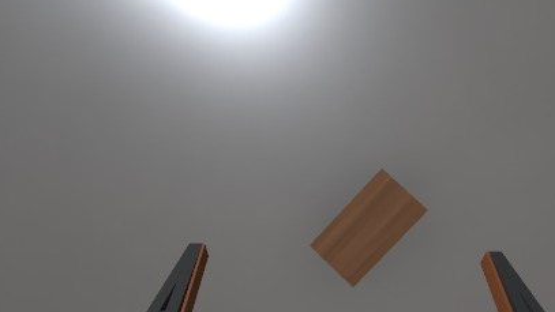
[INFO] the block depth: 166 mm
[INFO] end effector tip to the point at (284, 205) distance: 72 mm
